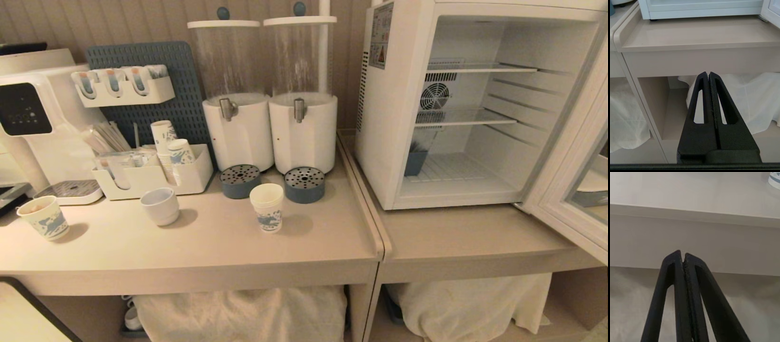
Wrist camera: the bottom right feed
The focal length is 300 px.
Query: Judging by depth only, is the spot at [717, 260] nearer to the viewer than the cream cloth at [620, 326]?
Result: Yes
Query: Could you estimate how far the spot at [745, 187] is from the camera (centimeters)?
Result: 45.8
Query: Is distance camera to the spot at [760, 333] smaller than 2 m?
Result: Yes
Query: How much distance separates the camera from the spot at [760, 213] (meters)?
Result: 0.401
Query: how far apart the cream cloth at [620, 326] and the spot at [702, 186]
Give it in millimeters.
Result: 370
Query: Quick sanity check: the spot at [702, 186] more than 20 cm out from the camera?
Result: Yes
